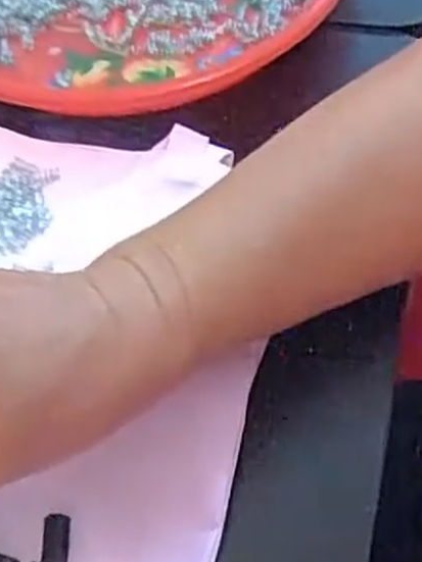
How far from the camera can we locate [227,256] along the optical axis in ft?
0.860

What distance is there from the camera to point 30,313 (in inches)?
8.86

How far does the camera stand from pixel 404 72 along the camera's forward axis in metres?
0.307

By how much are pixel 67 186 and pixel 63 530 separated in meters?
0.152

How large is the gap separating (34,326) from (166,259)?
55 mm

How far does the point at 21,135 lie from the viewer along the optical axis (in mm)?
385

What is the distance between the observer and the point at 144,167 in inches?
14.26

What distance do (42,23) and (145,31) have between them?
0.190ft

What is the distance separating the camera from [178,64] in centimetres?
39.9

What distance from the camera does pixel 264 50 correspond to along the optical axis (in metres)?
0.373

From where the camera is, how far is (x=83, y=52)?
0.410 m

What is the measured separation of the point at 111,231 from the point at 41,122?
8.6 centimetres

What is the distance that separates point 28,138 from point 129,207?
74 mm

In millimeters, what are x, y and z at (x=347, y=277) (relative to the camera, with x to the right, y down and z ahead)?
(47, -1, 279)

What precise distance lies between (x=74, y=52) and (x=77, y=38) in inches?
0.49

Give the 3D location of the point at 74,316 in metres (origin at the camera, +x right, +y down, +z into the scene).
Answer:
(-0.039, 0.010, 0.232)

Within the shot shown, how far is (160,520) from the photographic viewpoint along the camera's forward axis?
11.30 inches

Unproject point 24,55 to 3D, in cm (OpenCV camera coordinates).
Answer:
(-9.8, -11.8, 41.3)
